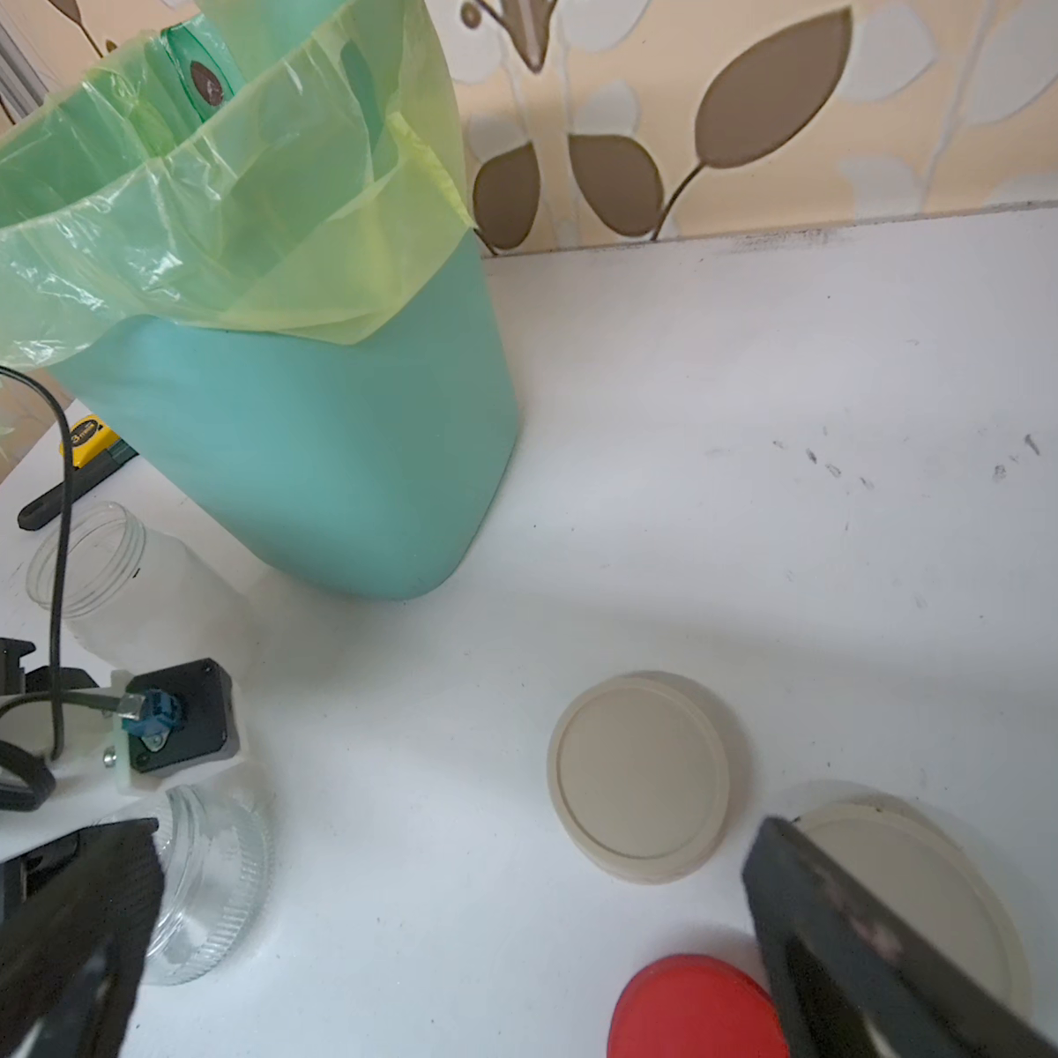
Which is the more faraway one, the beige lid at (638, 769) or the jar at (151, 611)? Answer: The jar.
Does the beige lid at (638, 769) stretch wider than 50 mm? Answer: Yes.
Straight-line distance, the beige lid at (638, 769) to the jar at (151, 611), in millimetres? Answer: 267 mm.
